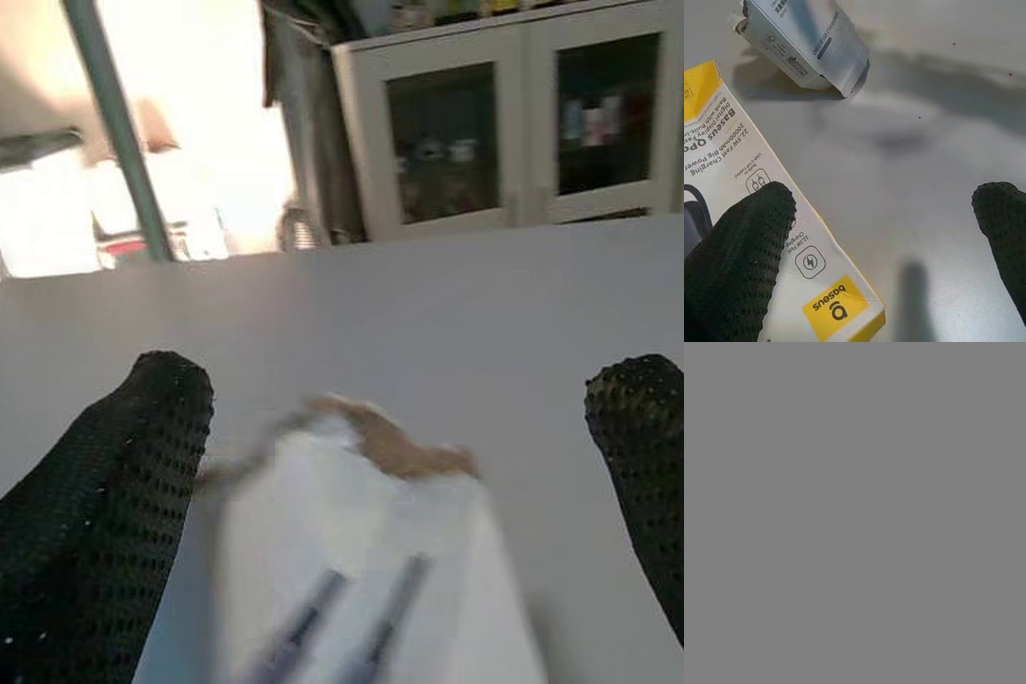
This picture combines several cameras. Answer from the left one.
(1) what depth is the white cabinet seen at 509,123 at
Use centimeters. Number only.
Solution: 100.9
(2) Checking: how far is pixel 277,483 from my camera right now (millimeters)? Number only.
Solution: 137
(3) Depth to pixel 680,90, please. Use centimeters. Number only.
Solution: 97.9
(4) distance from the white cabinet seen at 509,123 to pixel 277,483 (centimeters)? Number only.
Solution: 101.8
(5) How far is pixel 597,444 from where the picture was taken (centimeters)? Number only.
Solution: 10.0
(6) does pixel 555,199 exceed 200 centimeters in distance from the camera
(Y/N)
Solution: N
